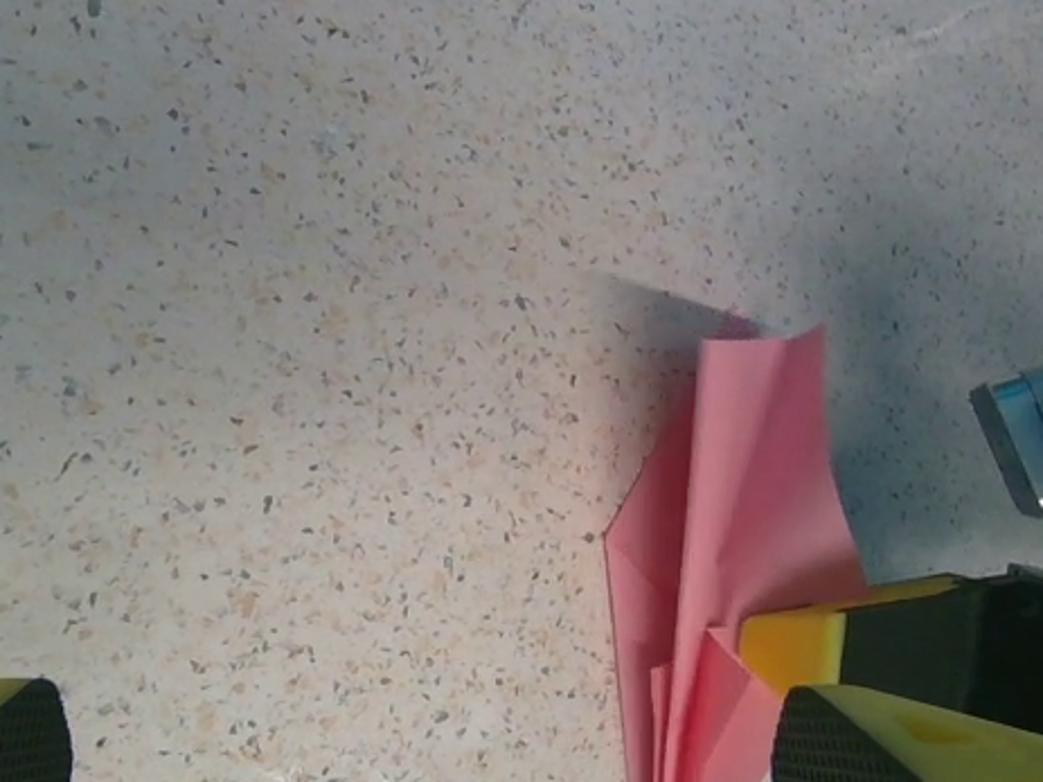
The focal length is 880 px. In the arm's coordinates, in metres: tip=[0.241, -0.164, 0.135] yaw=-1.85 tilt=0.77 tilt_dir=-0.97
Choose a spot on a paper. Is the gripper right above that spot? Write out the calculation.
Paper: at (735, 519)
Going straight down, the gripper lands at: (132, 596)
Offset right in the picture ≈ 0.183 m
Offset up in the picture ≈ 0.016 m
Picture right, in the arm's axes = (cos(yaw), sin(yaw)) = (cos(-1.85), sin(-1.85)) = (-0.276, -0.961)
Picture up, in the arm's axes = (-sin(yaw), cos(yaw)) = (0.961, -0.276)
Move = offset right * picture right + offset up * picture up = 0.183 * (-0.276, -0.961) + 0.016 * (0.961, -0.276) = (-0.035, -0.180) m
New position = tip + move = (0.241, -0.164) + (-0.035, -0.180) = (0.206, -0.344) m
Length of the move = sqrt((-0.035)^2 + (-0.180)^2) = 0.183 m
Lined up (within 0.02 m)? 0.183 >= 0.02, so no
